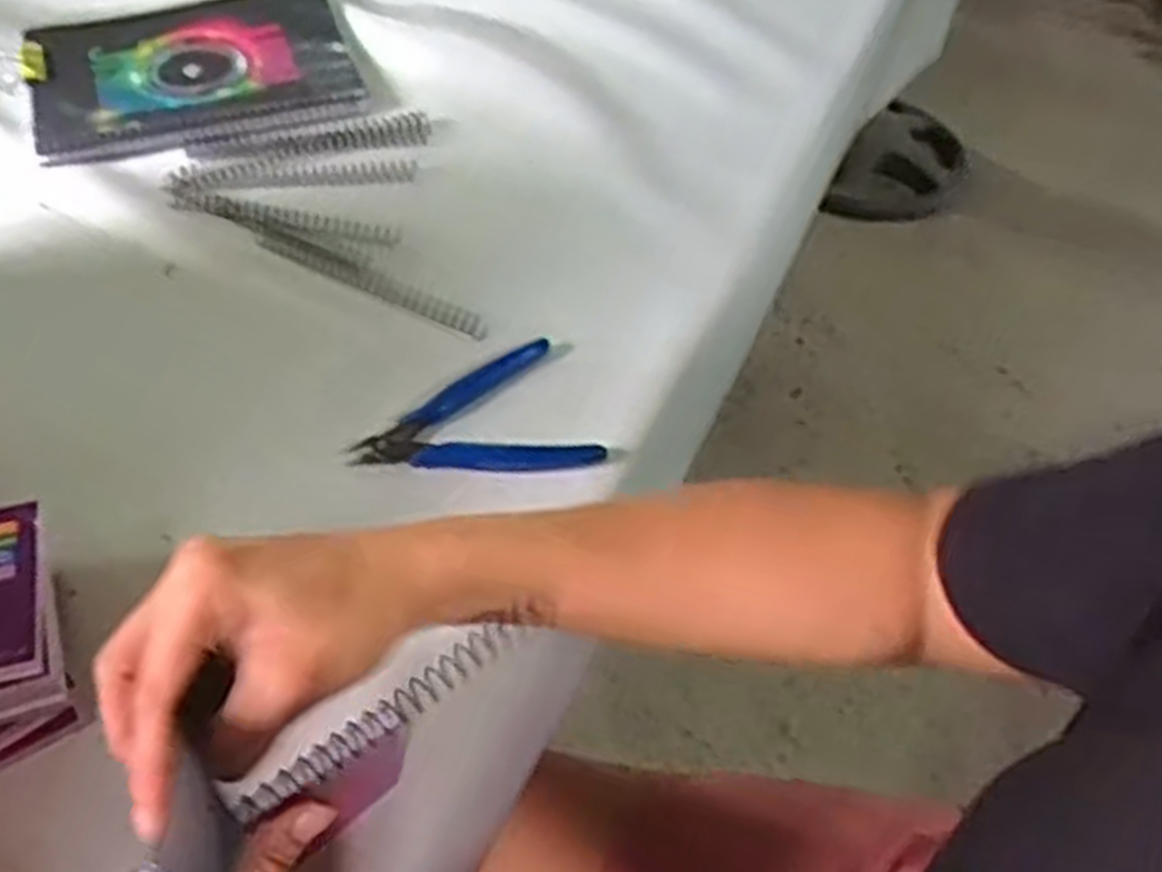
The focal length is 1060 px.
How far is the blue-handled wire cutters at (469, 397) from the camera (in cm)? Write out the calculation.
Opposite edges: (349, 451), (558, 349)
Physical size ≈ 12.0 cm
Size in pixels = √((558 - 349)² + (451 - 349)²) = 233 px
Depth = focal length · physical size / size in pixels = 1060 · 12.0 / 233 = 54.6 cm
